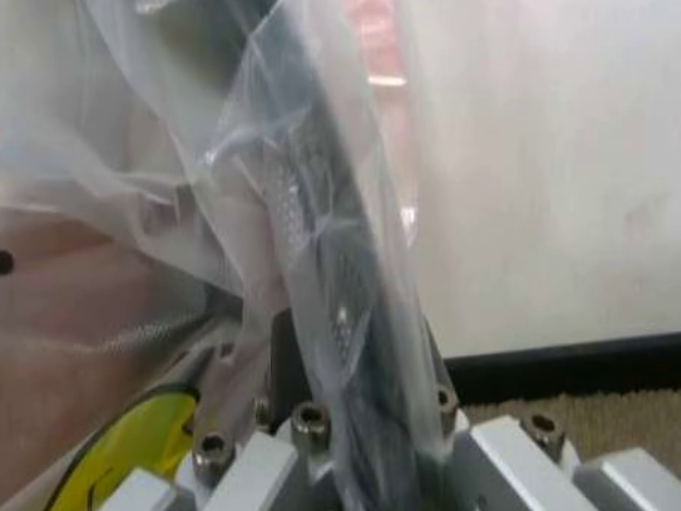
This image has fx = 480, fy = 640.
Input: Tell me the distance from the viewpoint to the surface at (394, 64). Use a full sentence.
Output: From the lens, the surface at (394, 64) is about 0.329 meters away.
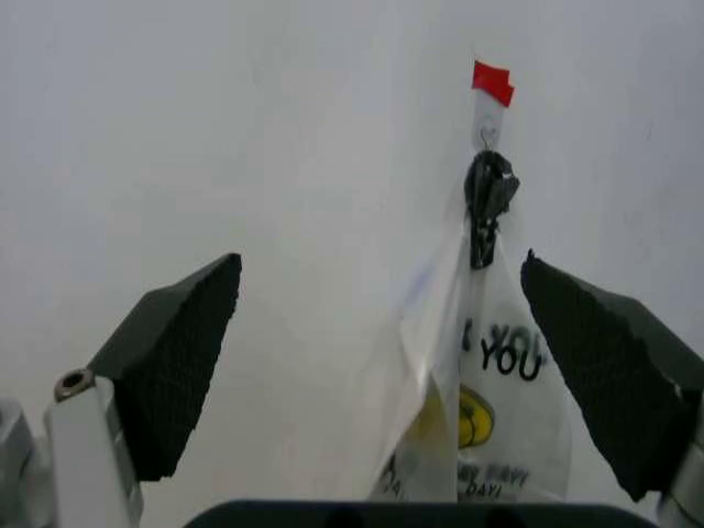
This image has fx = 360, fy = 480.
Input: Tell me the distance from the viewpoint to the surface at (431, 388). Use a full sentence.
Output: From the lens, the surface at (431, 388) is about 0.366 meters away.
